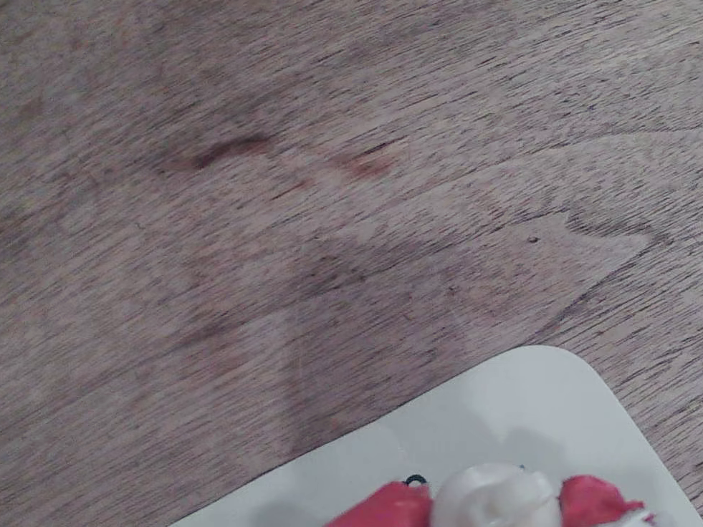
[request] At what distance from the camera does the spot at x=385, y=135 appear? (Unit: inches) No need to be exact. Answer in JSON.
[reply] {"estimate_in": 8}
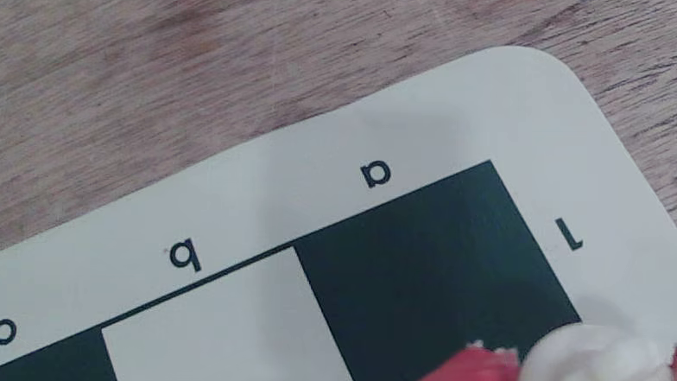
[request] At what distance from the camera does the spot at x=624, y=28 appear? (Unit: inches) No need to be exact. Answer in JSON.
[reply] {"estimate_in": 8}
